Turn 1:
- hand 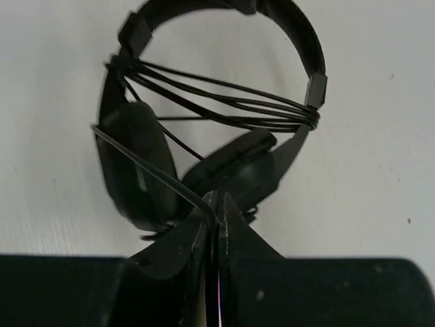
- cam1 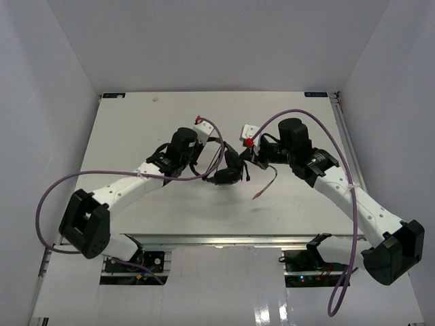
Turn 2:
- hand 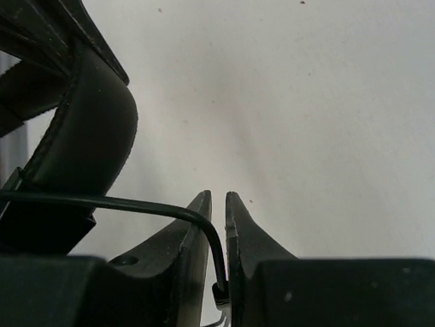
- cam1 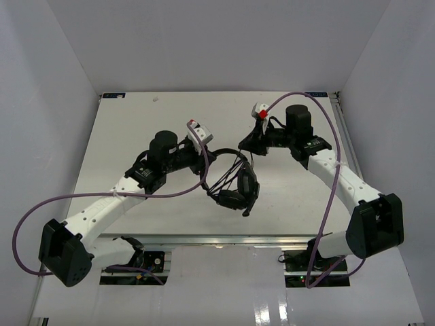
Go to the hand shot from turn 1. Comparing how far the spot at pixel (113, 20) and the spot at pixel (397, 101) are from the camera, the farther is the spot at pixel (397, 101).
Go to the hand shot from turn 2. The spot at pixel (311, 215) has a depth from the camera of 14.2 inches.
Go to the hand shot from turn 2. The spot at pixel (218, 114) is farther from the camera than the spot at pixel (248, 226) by 12.7 inches.
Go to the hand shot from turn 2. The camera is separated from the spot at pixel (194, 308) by 4.0 inches.
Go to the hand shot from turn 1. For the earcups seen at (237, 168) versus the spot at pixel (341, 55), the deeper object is the spot at pixel (341, 55).
